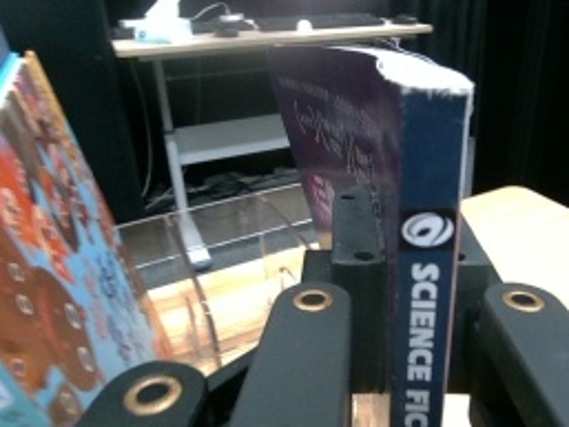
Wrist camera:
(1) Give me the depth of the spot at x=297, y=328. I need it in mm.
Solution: 66 mm.
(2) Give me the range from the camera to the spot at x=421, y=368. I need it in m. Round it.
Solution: 0.07 m.
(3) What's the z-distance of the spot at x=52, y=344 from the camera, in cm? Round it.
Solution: 14 cm.
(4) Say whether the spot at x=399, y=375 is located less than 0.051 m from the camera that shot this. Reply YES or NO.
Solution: NO.
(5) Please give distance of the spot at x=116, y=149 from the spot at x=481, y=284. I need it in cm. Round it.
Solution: 162 cm.
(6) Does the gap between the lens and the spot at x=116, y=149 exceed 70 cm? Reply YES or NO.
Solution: YES.
